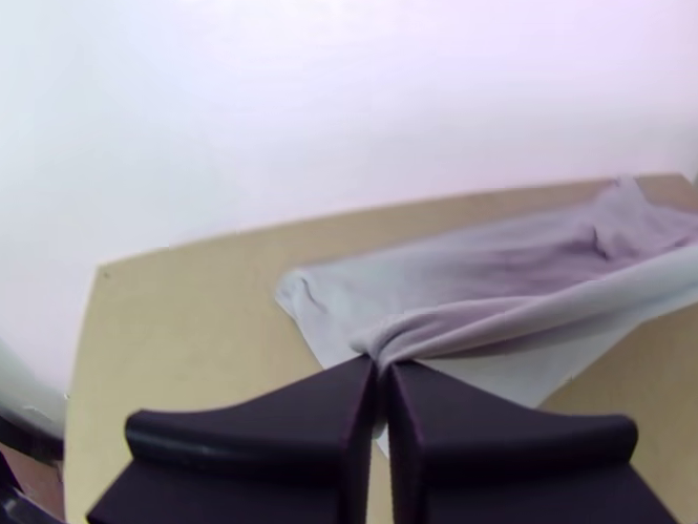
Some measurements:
Camera-wise, point x=673, y=191 or point x=328, y=394, which is closer? I'd say point x=328, y=394.
Estimate depth: point x=635, y=459. The camera is 23.4 cm from point x=635, y=459.
What's the 3D distance point x=673, y=191 to point x=328, y=394? Around 85.3 cm, point to point.
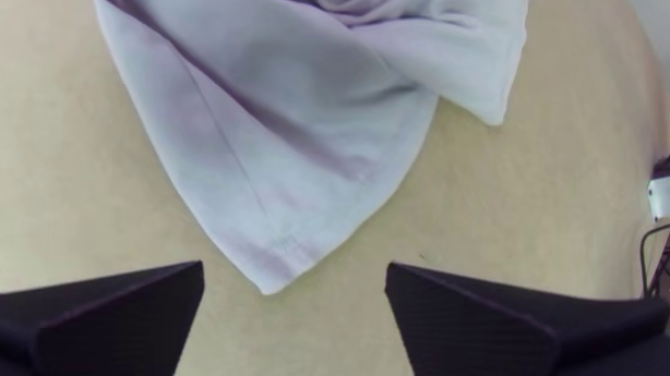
Estimate depth: point x=327, y=303. The camera is 19.6 cm from point x=327, y=303.
What's the 3D distance point x=327, y=303 to point x=405, y=361? Around 6.6 cm, point to point.
